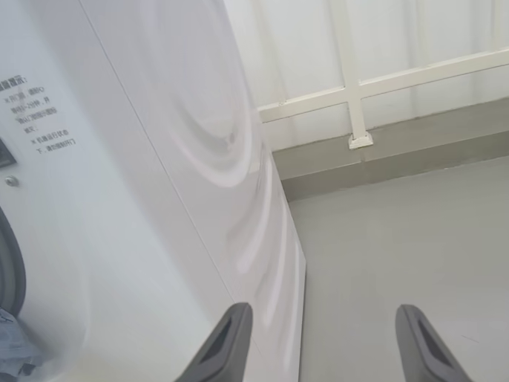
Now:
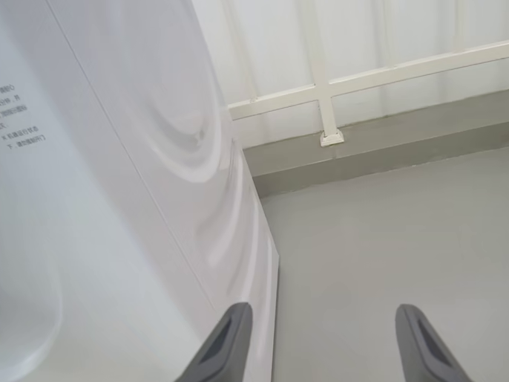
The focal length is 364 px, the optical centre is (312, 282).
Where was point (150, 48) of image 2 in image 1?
[183, 50]
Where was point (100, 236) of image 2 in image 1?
[129, 243]
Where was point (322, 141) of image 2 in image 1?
[350, 144]
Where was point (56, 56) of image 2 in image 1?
[87, 57]
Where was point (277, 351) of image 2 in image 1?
[303, 360]
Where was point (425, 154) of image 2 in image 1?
[458, 156]
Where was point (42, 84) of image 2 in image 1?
[72, 85]
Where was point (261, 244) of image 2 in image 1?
[289, 249]
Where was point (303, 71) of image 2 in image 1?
[332, 74]
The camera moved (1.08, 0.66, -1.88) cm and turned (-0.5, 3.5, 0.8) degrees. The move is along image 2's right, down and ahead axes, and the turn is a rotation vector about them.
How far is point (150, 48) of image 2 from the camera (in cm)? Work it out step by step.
Match in image 1: (183, 50)
Lens distortion: small
Corrected for the turn = (183, 50) rotated by (0.5, -3.5, -0.8) degrees = (153, 42)
Shift in y = 42 - 48 = -6 px, too small to triangulate
Depth: about 36.6 cm
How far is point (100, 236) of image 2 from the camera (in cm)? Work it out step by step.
Match in image 1: (129, 243)
Lens distortion: small
Corrected for the turn = (129, 243) rotated by (0.5, -3.5, -0.8) degrees = (99, 241)
Shift in y = 241 - 236 = 5 px, too small to triangulate
Depth: about 29.2 cm
